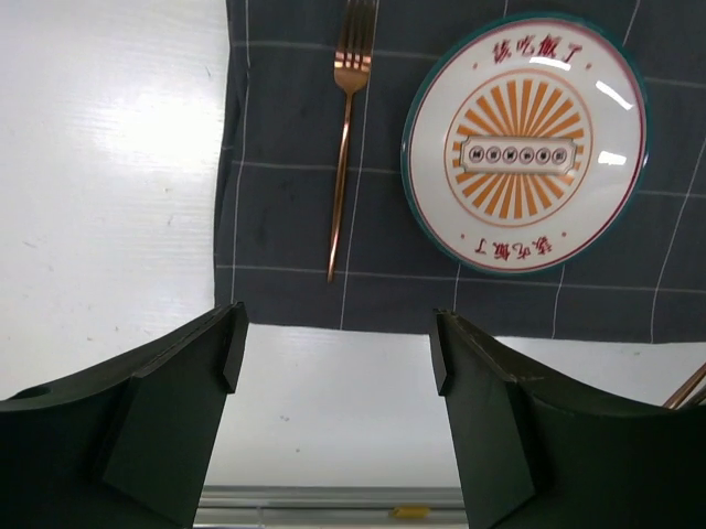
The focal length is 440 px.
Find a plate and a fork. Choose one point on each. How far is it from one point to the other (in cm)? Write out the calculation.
Plate: at (524, 142), depth ≈ 35.1 cm
Fork: at (342, 164), depth ≈ 34.6 cm
Difference in the image plane ≈ 14.9 cm
Depth difference = 35.1 - 34.6 = 0.5 cm
Distance = sqrt(difference in the image plane^2 + depth difference^2) = sqrt(14.9^2 + 0.5^2) = 14.9 cm
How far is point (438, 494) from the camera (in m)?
0.460
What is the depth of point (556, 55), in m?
0.326
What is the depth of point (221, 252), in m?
0.361
